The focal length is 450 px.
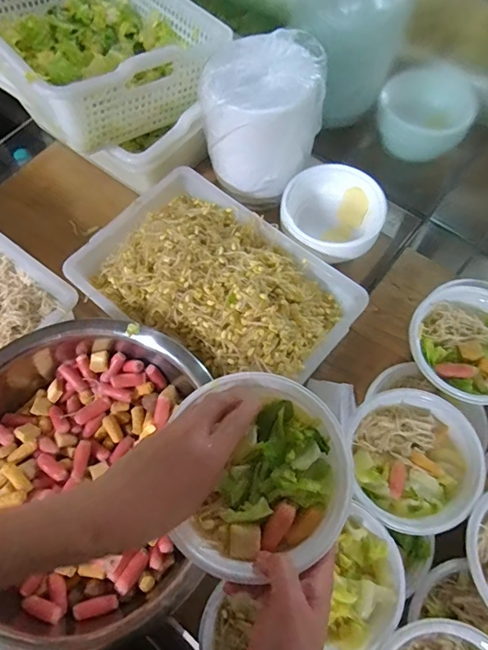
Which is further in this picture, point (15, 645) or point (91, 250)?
point (91, 250)

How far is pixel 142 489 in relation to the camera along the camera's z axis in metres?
0.308

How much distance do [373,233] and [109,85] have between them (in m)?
0.439

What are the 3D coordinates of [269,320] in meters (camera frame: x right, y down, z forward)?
(0.034, -0.006, 0.601)

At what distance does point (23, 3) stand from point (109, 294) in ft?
2.002

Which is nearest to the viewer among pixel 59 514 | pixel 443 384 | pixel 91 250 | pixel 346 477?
pixel 59 514

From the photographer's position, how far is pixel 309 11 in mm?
711

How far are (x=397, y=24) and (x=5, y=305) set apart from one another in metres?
0.776

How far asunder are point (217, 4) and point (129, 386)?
75.5 cm

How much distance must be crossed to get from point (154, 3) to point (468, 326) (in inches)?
29.99

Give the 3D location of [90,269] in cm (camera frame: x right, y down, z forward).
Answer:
(-24.3, -8.8, 70.7)

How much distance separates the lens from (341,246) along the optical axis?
701mm

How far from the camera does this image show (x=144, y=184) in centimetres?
73.9

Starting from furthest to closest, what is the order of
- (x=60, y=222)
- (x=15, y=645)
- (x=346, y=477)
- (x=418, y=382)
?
(x=60, y=222) → (x=418, y=382) → (x=15, y=645) → (x=346, y=477)

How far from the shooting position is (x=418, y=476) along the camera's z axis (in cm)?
53.3

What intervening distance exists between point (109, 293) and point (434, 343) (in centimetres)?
47.1

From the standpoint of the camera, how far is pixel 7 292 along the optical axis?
708 millimetres

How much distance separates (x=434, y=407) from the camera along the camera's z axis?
22.25 inches

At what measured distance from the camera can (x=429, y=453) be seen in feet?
1.820

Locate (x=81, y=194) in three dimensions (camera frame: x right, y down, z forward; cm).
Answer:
(-32.9, -26.4, 90.3)

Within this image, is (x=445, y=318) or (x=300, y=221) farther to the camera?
(x=300, y=221)

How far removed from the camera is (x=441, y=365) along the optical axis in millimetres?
588
